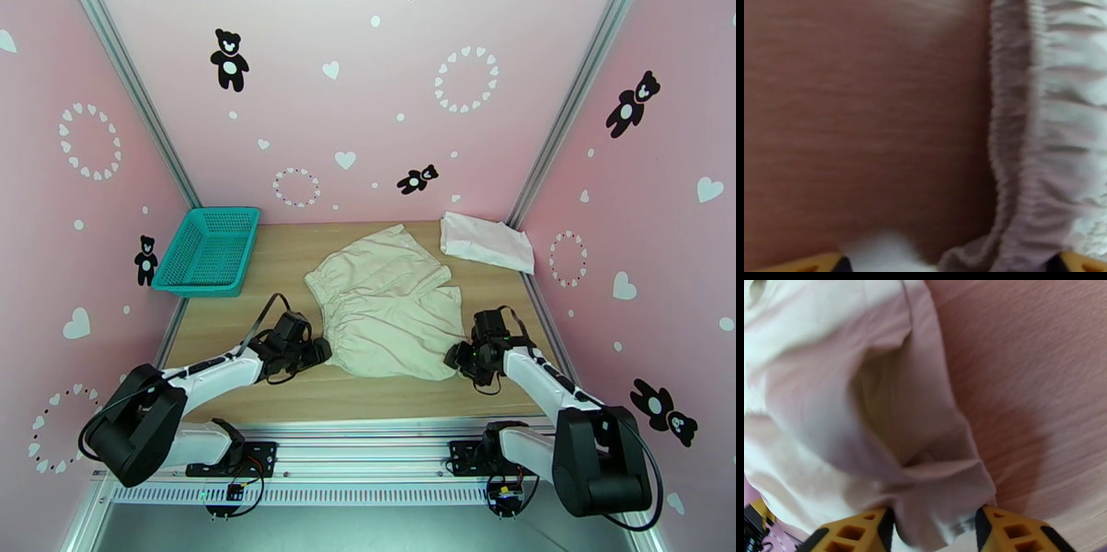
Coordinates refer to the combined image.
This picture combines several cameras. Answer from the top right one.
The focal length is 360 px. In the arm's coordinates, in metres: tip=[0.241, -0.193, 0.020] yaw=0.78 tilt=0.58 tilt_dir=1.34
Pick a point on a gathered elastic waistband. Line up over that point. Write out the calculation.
Gathered elastic waistband: pixel (1075, 86)
Going straight down, the gripper lands at: (929, 245)
Error right in the picture ≈ 0.037 m
Error up in the picture ≈ 0.049 m
Picture right, in the arm's axes = (cos(yaw), sin(yaw)) = (cos(0.78), sin(0.78)) = (0.711, 0.703)
Picture up, in the arm's axes = (-sin(yaw), cos(yaw)) = (-0.703, 0.711)
Move = error right × picture right + error up × picture up = 0.037 × (0.711, 0.703) + 0.049 × (-0.703, 0.711) = (-0.008, 0.061) m
Target = tip + move = (0.241, -0.193) + (-0.008, 0.061) = (0.233, -0.132) m
Distance to move = √((-0.008)² + 0.061²) = 0.062 m
Lined up already (within 0.02 m)? 0.062 ≥ 0.02, so no
